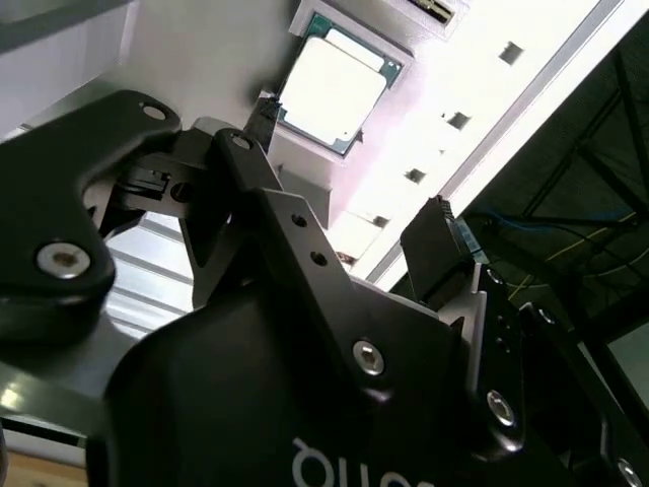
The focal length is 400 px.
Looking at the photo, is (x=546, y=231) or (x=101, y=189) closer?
(x=101, y=189)

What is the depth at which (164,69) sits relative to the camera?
0.20m

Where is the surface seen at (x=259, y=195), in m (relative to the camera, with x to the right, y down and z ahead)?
(-0.014, -0.011, 0.092)

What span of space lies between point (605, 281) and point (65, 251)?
5.465ft

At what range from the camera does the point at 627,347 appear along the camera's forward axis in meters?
1.05

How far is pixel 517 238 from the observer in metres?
1.26

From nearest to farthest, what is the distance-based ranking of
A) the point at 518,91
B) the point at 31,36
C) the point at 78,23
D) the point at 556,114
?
the point at 31,36, the point at 78,23, the point at 518,91, the point at 556,114

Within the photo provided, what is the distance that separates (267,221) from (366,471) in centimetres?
5.1

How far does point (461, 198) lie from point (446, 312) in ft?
0.49

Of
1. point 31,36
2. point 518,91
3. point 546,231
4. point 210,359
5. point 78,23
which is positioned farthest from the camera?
point 546,231

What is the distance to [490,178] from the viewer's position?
9.47 inches

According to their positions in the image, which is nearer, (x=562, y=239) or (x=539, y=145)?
(x=539, y=145)

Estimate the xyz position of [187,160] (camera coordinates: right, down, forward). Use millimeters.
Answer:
(-34, -20, 101)

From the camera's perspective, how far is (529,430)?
0.277 ft

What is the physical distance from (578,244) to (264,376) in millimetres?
1455

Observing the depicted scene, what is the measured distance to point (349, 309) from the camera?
76 mm

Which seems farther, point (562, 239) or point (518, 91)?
point (562, 239)

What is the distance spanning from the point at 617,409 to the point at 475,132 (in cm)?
16.2

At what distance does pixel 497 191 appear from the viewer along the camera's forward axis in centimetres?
116.3

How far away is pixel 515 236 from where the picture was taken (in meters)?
1.26

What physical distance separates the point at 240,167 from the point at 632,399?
1.22 m

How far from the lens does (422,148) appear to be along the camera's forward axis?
0.23 m

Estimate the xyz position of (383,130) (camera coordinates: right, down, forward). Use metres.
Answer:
(0.034, -0.062, 0.222)
